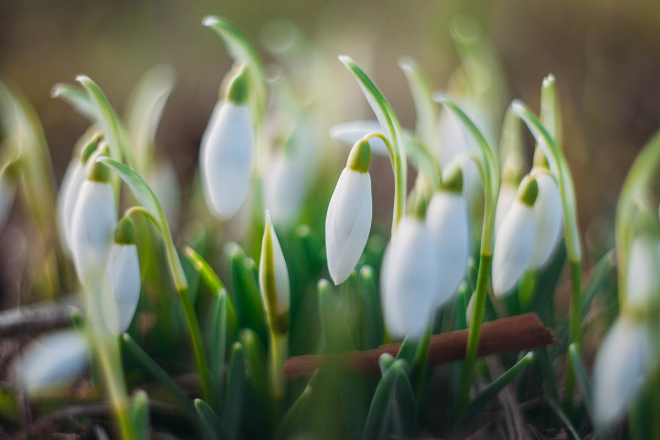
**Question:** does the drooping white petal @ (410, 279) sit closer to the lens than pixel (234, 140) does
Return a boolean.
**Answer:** true

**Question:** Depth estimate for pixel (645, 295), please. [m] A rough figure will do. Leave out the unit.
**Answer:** 0.10

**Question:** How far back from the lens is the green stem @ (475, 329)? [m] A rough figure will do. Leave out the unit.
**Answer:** 0.12

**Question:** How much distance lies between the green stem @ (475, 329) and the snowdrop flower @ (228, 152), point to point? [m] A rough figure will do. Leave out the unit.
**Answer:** 0.06

